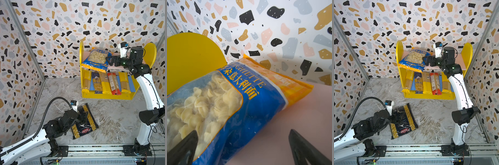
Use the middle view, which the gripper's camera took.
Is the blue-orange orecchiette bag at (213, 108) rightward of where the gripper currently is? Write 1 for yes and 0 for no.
0

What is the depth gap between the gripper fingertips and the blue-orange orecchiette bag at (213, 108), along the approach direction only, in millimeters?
40 millimeters.

